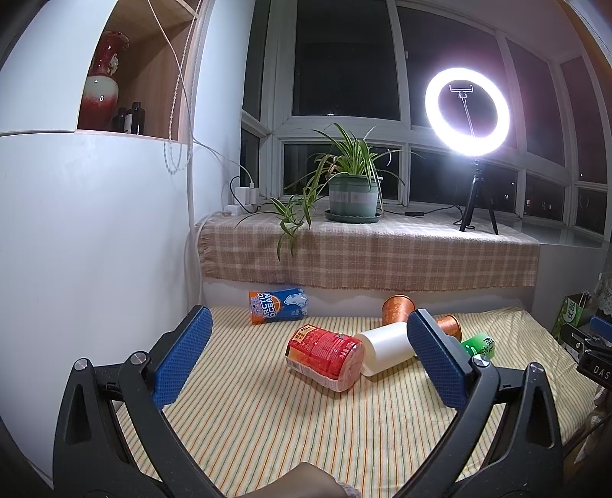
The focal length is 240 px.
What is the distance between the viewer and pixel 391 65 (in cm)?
98.4

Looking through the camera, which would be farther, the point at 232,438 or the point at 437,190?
the point at 437,190

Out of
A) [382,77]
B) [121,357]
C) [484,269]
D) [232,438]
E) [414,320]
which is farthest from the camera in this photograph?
[382,77]

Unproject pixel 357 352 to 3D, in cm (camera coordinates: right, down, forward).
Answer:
(6.8, 15.0, 29.4)

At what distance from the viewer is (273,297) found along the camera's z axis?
1.553ft

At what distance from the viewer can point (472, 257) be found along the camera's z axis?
456 millimetres

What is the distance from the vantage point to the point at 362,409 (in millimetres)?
260

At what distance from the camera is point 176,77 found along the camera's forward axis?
412 mm

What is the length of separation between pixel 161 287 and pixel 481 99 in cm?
92.1

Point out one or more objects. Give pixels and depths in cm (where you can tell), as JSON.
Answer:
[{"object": "green tea cup", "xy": [478, 345], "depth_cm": 28.2}, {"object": "white cup", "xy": [386, 347], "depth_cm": 31.0}, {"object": "red cup", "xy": [325, 356], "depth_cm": 28.4}, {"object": "blue Arctic Ocean cup", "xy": [277, 305], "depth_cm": 46.8}, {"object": "white cabinet", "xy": [88, 238]}]

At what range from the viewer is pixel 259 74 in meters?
1.00

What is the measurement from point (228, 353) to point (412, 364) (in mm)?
323

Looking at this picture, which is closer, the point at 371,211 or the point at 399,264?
the point at 399,264

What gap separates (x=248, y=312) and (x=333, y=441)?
0.36 meters

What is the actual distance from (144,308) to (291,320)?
309 millimetres

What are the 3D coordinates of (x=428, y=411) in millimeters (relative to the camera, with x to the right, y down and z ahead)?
(169, 235, 235)

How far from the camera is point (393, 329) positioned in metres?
0.34

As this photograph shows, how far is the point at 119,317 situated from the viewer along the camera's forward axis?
29.2 cm
